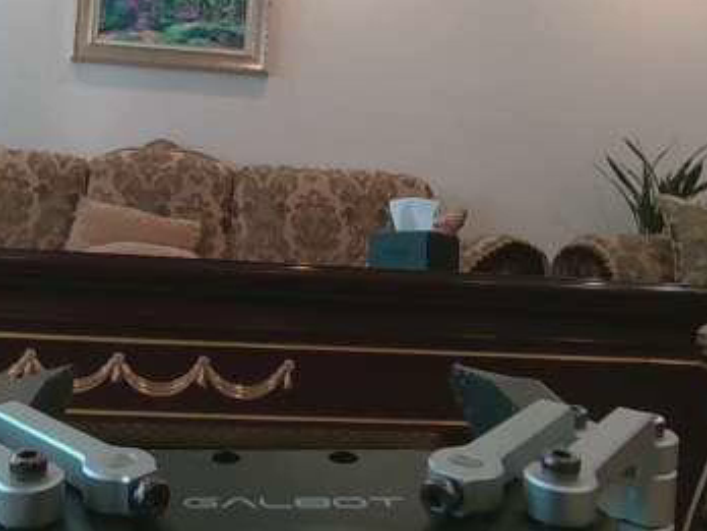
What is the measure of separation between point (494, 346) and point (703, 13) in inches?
128.48

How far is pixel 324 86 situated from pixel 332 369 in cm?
243.1

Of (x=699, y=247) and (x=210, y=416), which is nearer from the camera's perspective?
(x=210, y=416)

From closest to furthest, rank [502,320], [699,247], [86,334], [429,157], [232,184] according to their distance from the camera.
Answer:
[86,334], [502,320], [699,247], [232,184], [429,157]

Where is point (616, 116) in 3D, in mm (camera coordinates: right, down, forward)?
(1139, -658, 3661)

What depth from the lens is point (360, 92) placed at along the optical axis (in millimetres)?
3370

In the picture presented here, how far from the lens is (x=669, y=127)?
12.210ft

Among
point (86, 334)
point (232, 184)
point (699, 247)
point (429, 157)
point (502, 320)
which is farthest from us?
point (429, 157)

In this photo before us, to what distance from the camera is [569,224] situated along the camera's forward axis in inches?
140.17

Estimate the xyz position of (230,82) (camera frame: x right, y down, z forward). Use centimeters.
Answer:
(-51.0, -76.1, 323.7)

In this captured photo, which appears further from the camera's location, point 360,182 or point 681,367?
point 360,182

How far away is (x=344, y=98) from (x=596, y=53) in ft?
3.827

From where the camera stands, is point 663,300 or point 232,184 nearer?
point 663,300

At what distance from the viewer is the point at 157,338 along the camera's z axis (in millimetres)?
1010

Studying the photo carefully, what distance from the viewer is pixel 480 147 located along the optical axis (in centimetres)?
349.3

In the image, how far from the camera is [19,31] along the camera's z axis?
3015mm

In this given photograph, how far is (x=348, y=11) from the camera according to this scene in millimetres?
3370

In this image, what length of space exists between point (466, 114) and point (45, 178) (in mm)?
1780

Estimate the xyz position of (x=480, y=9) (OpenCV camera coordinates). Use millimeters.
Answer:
(549, -1122, 3521)

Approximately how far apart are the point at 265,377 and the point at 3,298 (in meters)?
0.351

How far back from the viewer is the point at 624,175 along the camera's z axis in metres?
3.442

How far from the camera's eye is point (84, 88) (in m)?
3.081

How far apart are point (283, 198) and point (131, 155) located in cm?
59.9
